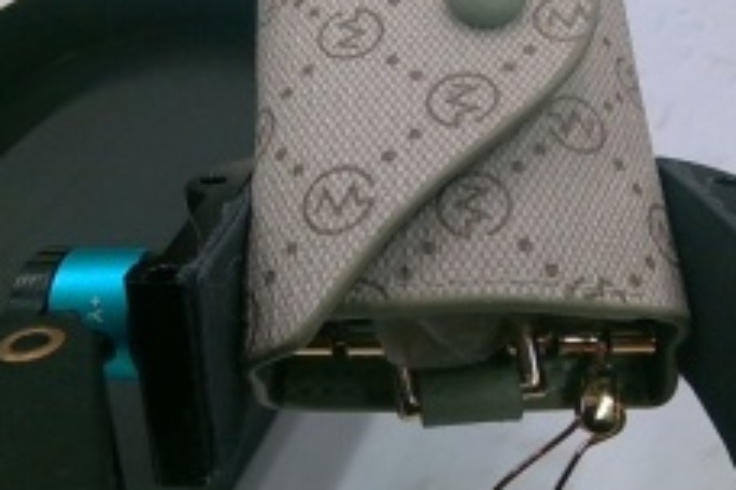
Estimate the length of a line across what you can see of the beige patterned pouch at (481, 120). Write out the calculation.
Actual size ≈ 4.7 cm
Opposite edges: (259, 120), (644, 120)
Size in pixels = 644 - 259 = 385 px
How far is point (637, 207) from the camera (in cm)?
8.1
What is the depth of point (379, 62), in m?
0.079
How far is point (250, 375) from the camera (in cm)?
8.5
